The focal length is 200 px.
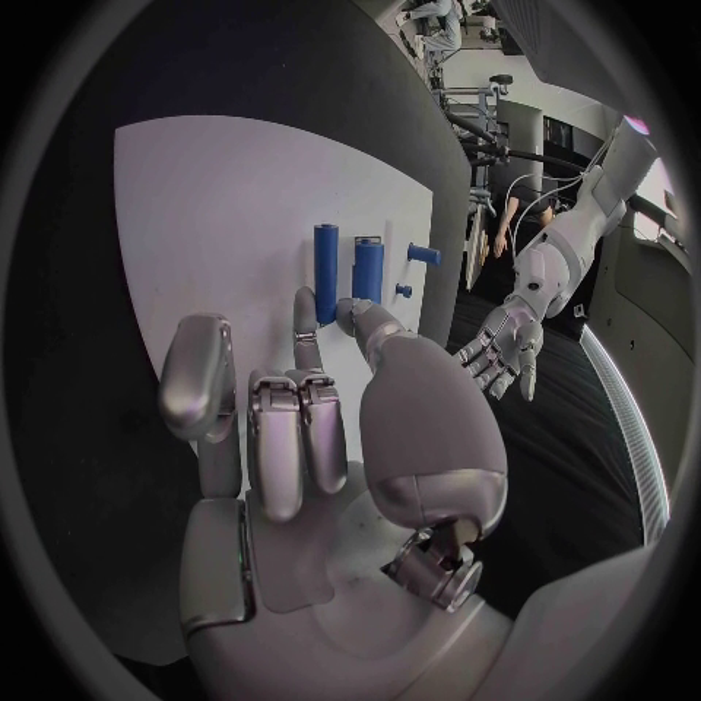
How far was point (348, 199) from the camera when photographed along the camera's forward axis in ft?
0.501

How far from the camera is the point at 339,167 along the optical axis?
0.135m

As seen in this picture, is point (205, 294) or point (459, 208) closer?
point (205, 294)

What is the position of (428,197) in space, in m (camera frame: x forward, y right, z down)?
(0.278, 0.139, -0.207)

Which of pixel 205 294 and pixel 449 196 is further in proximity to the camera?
pixel 449 196

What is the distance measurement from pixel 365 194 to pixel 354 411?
20.8 cm

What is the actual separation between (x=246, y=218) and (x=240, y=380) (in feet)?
0.276

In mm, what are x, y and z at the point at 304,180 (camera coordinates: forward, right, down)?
(117, -30, -96)

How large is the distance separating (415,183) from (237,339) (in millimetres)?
281

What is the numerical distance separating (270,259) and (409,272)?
21.2 centimetres

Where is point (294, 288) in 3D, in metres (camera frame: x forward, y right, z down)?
(0.138, -0.039, -0.036)

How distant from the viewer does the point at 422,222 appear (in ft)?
0.900

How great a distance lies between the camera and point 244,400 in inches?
5.04

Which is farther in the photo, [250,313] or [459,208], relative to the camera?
[459,208]

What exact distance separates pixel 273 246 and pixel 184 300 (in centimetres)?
6.2

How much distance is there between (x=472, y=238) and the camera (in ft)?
3.990

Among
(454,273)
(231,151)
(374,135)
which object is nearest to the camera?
(231,151)

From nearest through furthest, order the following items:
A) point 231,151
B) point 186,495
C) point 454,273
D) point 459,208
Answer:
point 231,151
point 186,495
point 459,208
point 454,273

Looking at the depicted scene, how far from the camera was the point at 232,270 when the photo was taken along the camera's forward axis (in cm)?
10.1

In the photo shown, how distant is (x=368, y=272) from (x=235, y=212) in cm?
10.5

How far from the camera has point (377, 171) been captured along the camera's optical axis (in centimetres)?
16.9

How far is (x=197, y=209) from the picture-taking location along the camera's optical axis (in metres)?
0.075

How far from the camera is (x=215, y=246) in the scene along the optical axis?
0.088 meters
